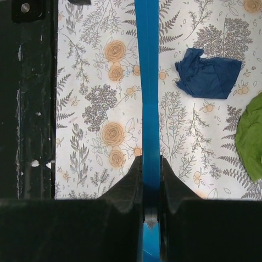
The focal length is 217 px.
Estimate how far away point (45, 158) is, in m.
0.387
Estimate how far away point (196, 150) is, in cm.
33.7
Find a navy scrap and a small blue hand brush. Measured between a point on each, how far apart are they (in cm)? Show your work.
Navy scrap: pixel (207, 77), depth ≈ 33.3 cm
Small blue hand brush: pixel (146, 82), depth ≈ 8.6 cm
Gap in the image plane ≈ 10.8 cm
Depth gap = 33.3 - 8.6 = 24.7 cm
Total distance = √(gap in the image plane² + depth gap²) = √(10.8² + 24.7²) = 27.0 cm
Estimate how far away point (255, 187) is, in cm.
31.6
